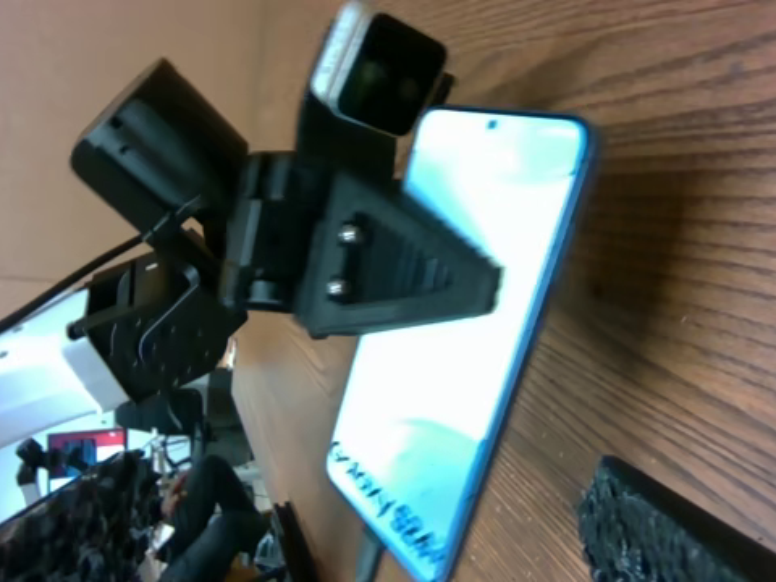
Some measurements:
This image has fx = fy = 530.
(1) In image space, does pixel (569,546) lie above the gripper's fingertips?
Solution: No
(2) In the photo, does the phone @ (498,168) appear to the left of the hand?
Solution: No
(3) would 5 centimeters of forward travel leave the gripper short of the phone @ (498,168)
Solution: Yes
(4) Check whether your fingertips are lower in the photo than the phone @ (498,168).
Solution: Yes
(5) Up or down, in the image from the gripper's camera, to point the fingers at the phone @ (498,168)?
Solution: Up
